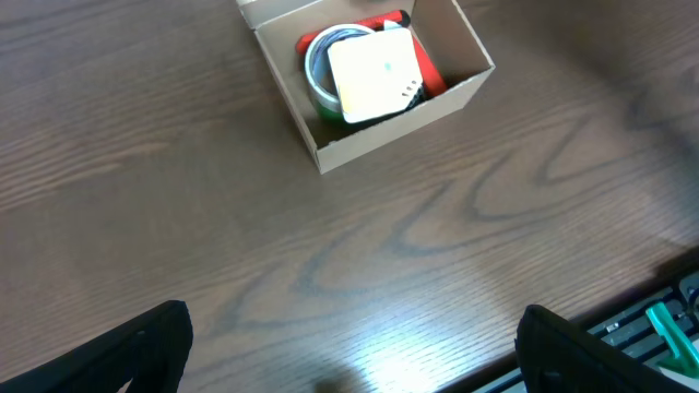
In the left-right direction, how far is the box seen at (280,20) from the fingers?
Left 0.070 m

Find the gripper-frame vertical offset from the pointing axis to the box seen at (280,20).
Up 0.075 m

How far should I advance the hand so its fingertips are level with the box seen at (280,20)?
Roughly 0.312 m

